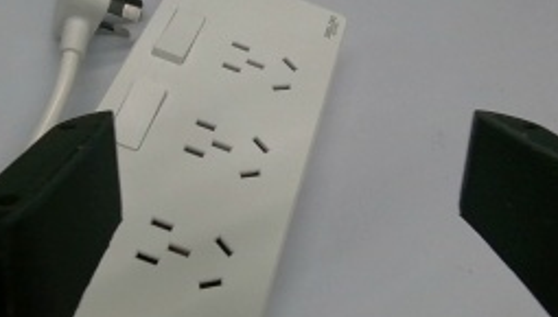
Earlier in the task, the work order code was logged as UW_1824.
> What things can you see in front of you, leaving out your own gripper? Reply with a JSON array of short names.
["white power strip", "plug", "white cord"]
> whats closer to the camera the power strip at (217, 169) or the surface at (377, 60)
the power strip at (217, 169)
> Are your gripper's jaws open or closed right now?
Open, holding nothing
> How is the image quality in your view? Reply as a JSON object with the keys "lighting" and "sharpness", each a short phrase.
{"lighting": "dim, even and greyish", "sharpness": "slightly soft and low resolution"}
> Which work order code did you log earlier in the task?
The work order code logged earlier was UW_1824.
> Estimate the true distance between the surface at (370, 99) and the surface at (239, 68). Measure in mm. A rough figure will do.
about 75 millimetres
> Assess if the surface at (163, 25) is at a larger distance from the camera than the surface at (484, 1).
no
